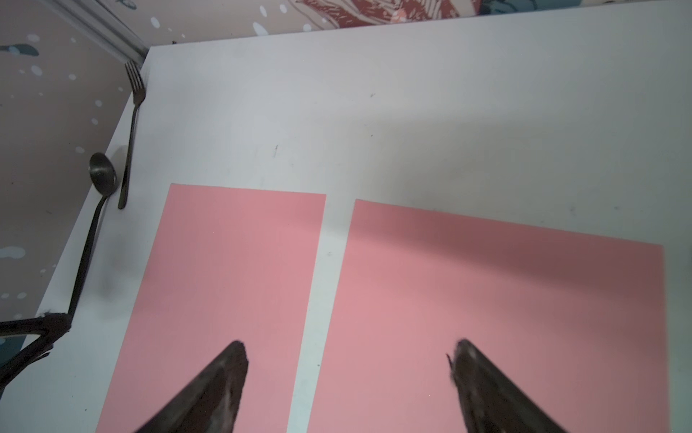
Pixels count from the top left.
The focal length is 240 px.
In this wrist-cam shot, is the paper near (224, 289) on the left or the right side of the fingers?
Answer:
The paper near (224, 289)? left.
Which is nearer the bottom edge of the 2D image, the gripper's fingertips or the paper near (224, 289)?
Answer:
The gripper's fingertips are closer to the bottom edge than the paper near (224, 289).
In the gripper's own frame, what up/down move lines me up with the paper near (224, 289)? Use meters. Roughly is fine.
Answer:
You'd move 0.08m down.
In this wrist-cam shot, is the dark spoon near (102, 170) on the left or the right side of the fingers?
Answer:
The dark spoon near (102, 170)? left.
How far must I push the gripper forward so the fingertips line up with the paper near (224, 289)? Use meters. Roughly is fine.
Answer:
About 0.12m.
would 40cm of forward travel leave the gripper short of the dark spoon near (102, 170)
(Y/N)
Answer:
N
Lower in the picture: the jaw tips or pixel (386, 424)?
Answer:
Pixel (386, 424) is lower in the picture.
